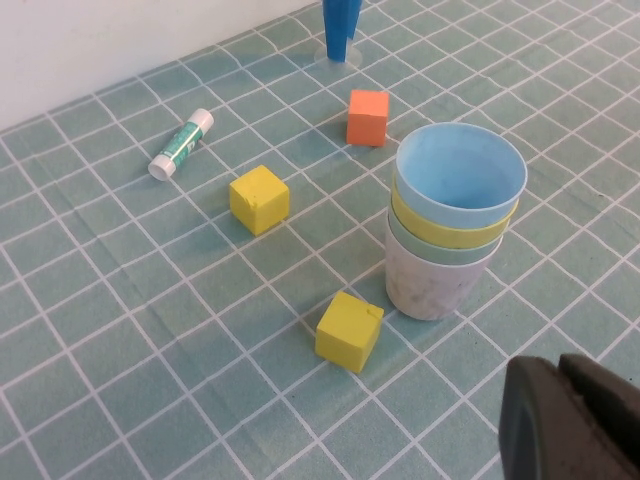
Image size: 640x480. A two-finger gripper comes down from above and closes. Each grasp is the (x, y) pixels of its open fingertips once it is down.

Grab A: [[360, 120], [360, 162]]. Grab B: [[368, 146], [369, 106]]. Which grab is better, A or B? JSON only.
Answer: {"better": "B", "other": "finger_hits_object"}

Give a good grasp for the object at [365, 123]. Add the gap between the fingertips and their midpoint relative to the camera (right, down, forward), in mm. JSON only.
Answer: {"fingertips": [[336, 122], [396, 129]], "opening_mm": 57, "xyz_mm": [43, -114, 578]}

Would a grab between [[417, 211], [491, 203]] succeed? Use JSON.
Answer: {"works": false, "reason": "too_narrow"}

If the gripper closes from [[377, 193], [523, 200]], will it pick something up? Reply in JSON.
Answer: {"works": true}

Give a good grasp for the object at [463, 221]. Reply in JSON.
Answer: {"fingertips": [[379, 178], [525, 215]]}

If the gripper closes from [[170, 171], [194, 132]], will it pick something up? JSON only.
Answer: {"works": false, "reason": "too_narrow"}

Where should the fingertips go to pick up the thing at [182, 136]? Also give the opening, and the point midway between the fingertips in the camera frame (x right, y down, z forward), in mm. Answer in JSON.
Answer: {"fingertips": [[165, 142], [204, 154]], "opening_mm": 40, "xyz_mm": [-124, -89, 554]}

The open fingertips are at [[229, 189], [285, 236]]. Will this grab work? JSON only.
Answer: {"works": true}

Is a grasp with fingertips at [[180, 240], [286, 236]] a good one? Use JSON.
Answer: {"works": false, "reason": "slips"}

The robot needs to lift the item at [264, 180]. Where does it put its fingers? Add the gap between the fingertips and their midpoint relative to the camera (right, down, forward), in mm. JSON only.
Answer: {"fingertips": [[216, 227], [296, 189]], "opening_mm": 78, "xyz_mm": [-53, -32, 505]}

